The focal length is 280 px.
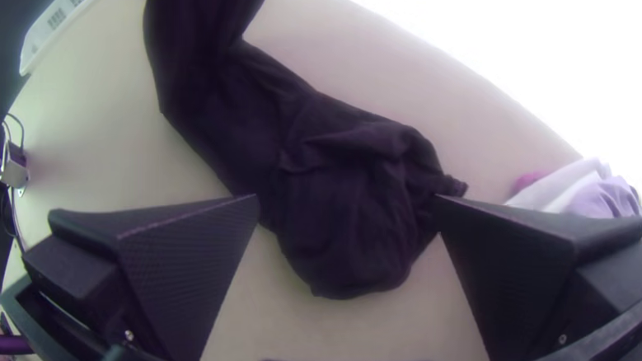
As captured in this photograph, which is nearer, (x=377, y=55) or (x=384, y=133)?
(x=384, y=133)

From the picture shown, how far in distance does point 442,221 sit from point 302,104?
25.8cm

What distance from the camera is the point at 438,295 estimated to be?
28.2 centimetres

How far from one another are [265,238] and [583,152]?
0.500 m

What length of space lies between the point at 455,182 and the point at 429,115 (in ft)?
0.325

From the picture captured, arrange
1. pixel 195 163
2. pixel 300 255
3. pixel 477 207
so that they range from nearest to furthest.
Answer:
pixel 477 207, pixel 300 255, pixel 195 163

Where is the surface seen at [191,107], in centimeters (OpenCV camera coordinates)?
(-16.9, -8.7, 33.0)

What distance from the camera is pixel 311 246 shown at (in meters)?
0.264

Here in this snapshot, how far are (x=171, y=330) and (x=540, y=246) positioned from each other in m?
0.087

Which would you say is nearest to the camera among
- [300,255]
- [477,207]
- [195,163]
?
[477,207]

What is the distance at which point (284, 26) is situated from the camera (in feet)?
1.264

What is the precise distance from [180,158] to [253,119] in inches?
4.32

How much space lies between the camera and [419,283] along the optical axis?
28.7 cm

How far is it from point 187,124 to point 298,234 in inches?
7.84

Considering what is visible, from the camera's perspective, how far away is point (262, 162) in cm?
31.0

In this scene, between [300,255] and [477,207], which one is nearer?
[477,207]

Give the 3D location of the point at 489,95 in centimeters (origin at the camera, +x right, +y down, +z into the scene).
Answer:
(24.6, -11.8, 34.8)

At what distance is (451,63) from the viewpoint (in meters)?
0.363

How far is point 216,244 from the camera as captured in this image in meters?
0.077

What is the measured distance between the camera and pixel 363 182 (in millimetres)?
278

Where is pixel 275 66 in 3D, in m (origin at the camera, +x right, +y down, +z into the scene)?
(-0.062, -0.146, 0.345)

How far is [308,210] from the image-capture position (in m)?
0.276

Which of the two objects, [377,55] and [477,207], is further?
[377,55]
